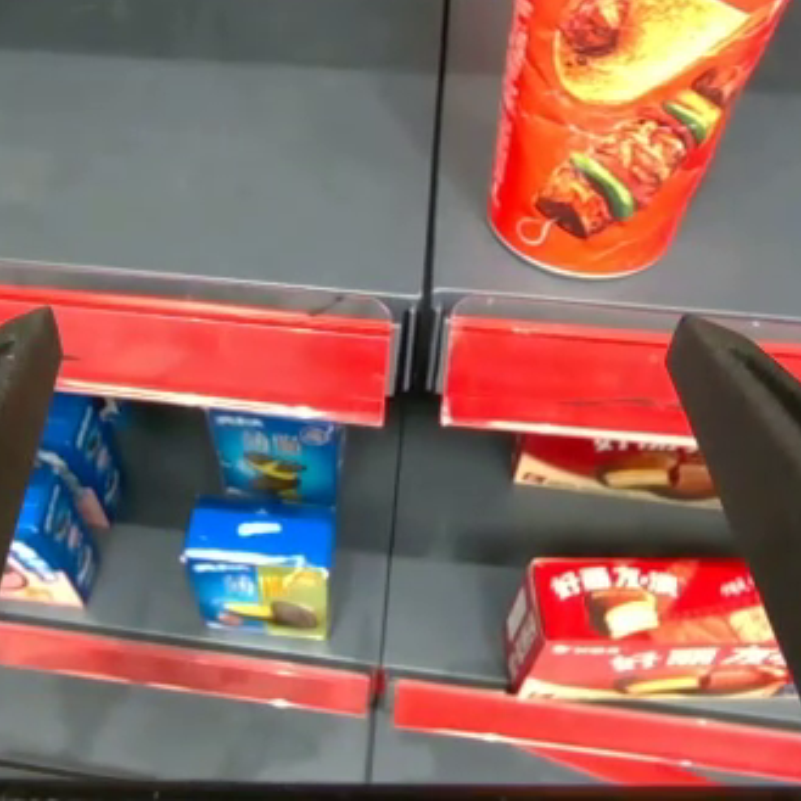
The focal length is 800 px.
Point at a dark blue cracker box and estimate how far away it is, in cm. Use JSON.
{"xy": [259, 541], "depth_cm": 49.8}
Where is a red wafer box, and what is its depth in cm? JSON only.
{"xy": [626, 629], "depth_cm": 48.6}
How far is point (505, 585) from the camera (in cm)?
58.4
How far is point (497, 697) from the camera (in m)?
0.546
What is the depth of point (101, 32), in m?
0.377
